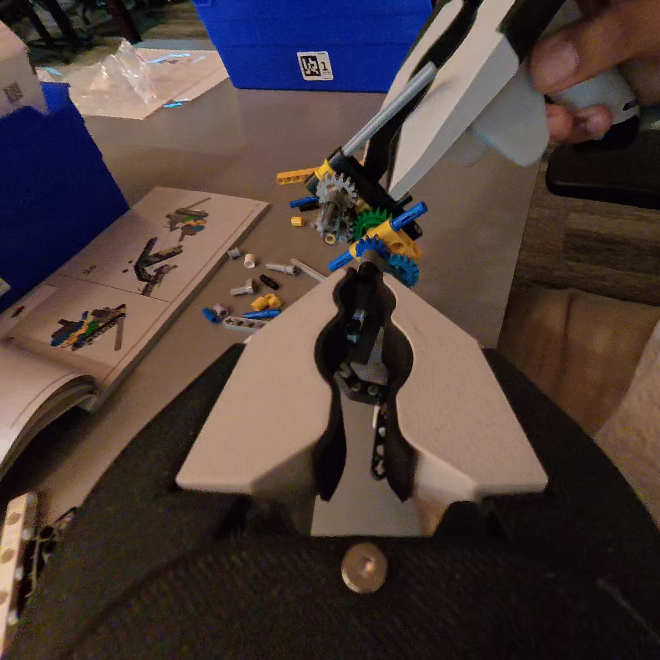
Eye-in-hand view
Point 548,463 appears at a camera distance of 65 mm.
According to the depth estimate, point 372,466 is 177 mm from the camera.
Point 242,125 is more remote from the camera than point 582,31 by 304 mm.
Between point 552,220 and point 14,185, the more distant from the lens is point 552,220.
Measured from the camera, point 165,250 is 309 mm away.
